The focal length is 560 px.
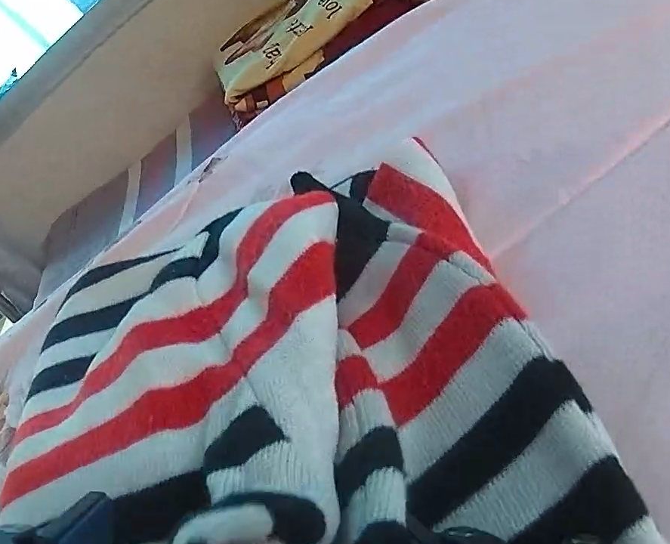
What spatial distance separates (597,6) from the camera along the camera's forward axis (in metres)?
0.297

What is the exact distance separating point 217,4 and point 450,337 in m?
1.748

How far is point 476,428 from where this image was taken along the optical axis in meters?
0.131

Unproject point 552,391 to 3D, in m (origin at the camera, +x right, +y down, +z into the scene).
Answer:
(0.053, 0.026, 0.125)

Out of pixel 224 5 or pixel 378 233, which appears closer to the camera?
pixel 378 233

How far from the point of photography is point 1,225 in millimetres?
1807

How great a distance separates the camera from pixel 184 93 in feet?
5.692

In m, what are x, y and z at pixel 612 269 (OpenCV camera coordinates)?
(0.099, -0.005, 0.183)

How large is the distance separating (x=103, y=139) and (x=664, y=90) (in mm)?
1820

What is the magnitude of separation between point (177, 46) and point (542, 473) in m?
1.806

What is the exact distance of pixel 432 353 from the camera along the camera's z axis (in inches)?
6.05

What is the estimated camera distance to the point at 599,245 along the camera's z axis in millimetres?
193

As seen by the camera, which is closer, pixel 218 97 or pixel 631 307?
pixel 631 307

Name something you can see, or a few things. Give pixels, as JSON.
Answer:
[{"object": "garment", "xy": [313, 343]}]

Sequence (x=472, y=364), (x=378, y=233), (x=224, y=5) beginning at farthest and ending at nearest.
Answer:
(x=224, y=5) → (x=378, y=233) → (x=472, y=364)

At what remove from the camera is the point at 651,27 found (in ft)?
0.837

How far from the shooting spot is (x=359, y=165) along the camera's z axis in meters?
0.320

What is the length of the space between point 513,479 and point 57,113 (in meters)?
1.919
